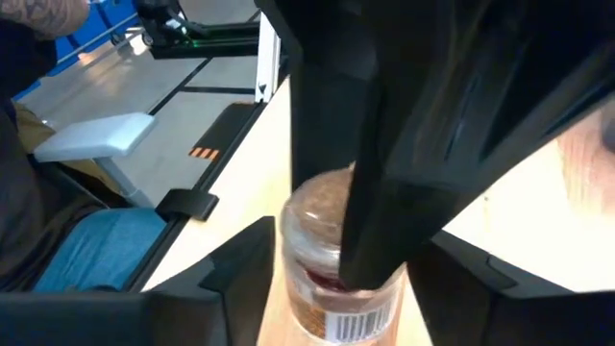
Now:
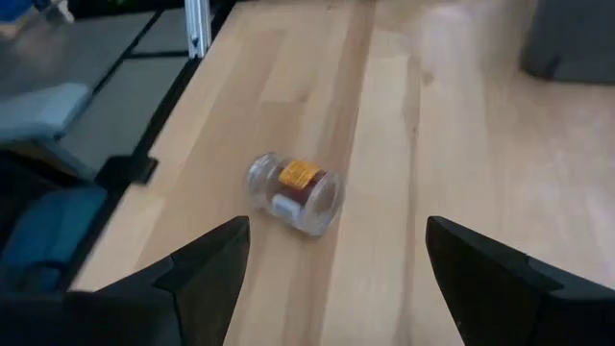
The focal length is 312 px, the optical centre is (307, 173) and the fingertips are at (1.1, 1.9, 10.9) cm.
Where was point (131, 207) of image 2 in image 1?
[189, 239]
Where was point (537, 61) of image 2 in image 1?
out of view
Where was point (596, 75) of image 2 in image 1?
out of view
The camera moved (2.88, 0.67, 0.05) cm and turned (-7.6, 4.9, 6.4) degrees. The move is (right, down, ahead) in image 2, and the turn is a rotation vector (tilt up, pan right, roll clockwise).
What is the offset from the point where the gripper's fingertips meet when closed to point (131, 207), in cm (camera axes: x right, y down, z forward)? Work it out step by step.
Same point in image 1: (189, 239)
Lens distortion: small
With the camera's turn undone = (189, 239) rotated by (7.6, -4.9, -6.4) degrees = (166, 213)
Disparity in x = 166 − 131 = 35 px
Pixels from centre = 166 − 307 = -141 px
Depth = (focal length × move right − pixels from centre × move ahead) / disparity = (312 × 2.88 − (-141) × 0.05) / 35 = (898.56 − (-7.05)) / 35 = 905.61 / 35 = 25.9 cm
Right of the camera ≈ -14.8 cm
Down from the camera ≈ 2.8 cm
Offset = (right, down, depth) − fingertips = (-14.8, 2.8, 25.9) − (1.1, 1.9, 10.9) = (-15.9, 0.9, 15.0) cm
Between the fingers? no
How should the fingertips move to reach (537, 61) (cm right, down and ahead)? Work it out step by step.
Same point in image 1: out of view, so can't triangulate
Depth by eye ≈ 22.8 cm
Right of the camera ≈ 17.0 cm
Down from the camera ≈ -8.3 cm
Offset = (right, down, depth) − fingertips = (17.0, -8.3, 22.8) − (1.1, 1.9, 10.9) = (15.9, -10.2, 11.9) cm
Between the fingers? no
